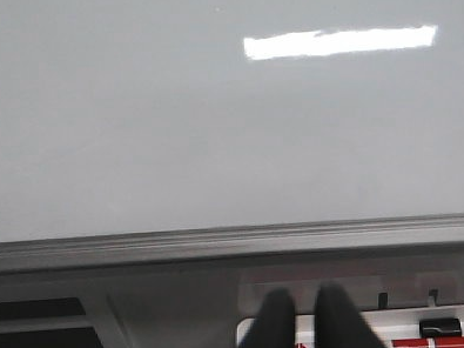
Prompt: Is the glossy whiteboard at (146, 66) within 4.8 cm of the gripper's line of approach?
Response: no

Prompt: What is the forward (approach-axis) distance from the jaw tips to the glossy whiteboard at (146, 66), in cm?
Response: Estimated 23.8 cm.

